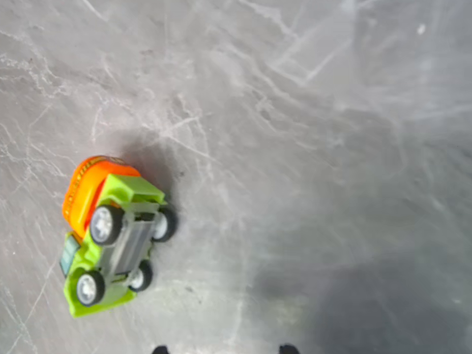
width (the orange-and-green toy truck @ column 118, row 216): 3.8 centimeters.
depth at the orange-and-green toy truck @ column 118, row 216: 11.5 centimeters.
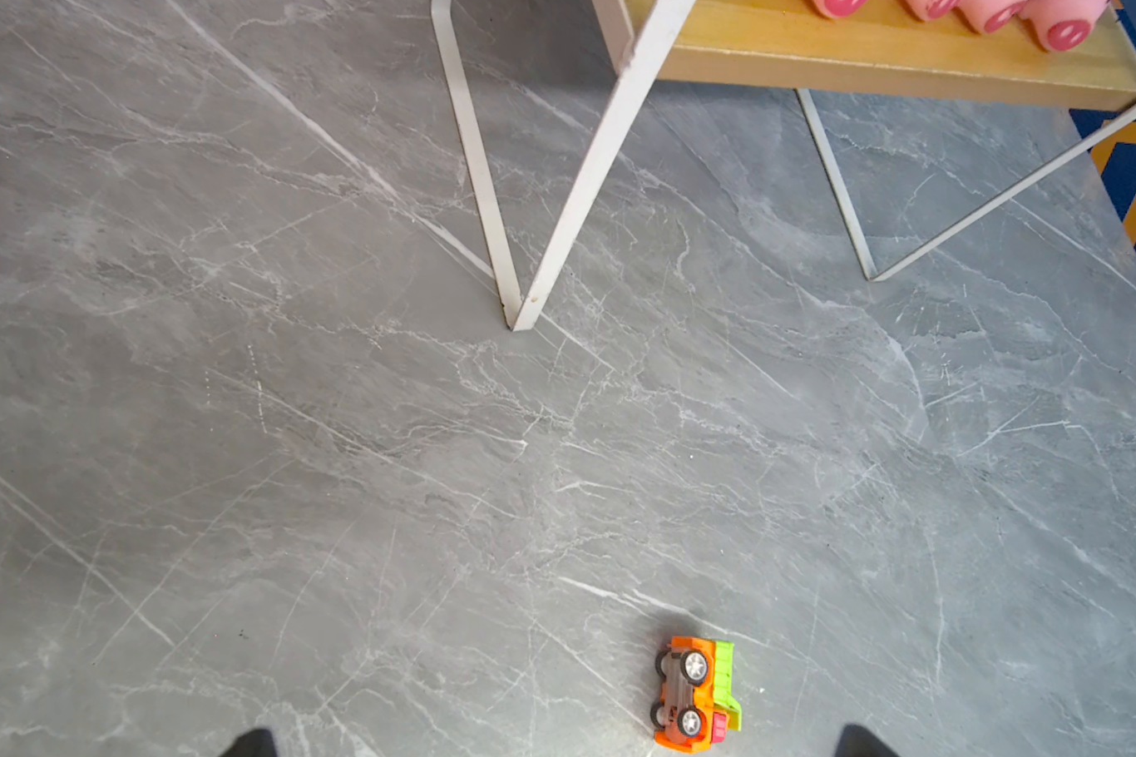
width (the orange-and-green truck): 3.3 centimeters.
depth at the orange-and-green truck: 25.4 centimeters.
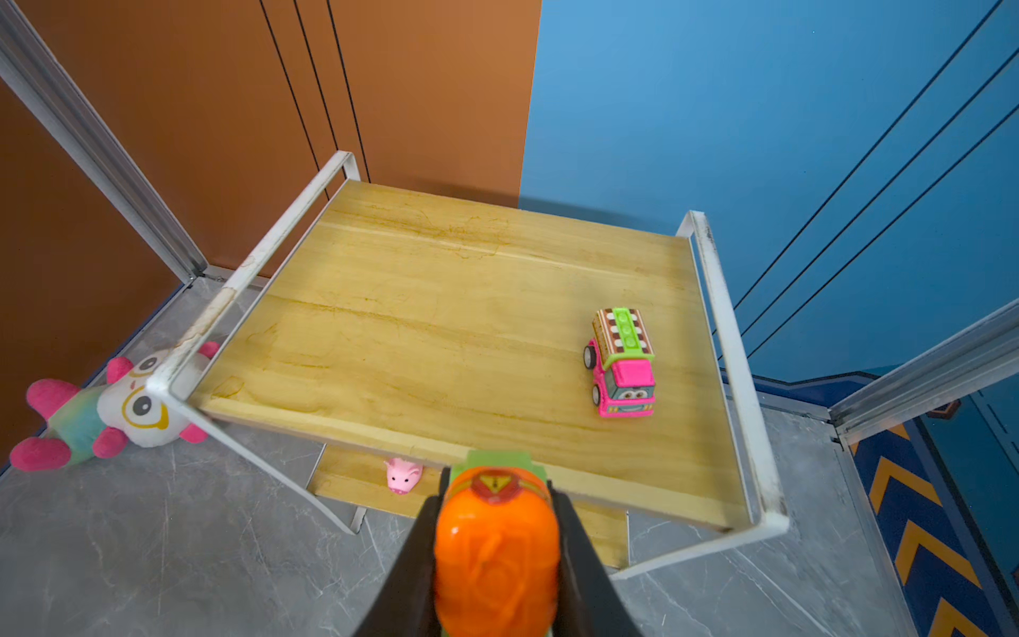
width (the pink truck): 3.7 centimeters.
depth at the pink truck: 18.3 centimeters.
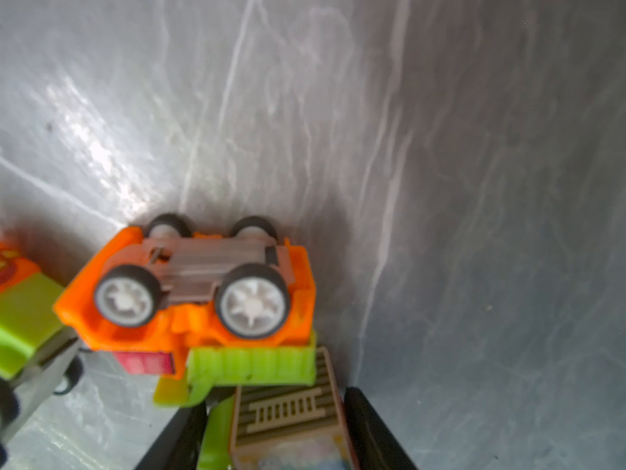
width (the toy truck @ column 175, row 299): 4.7 centimeters.
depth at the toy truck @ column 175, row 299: 5.2 centimeters.
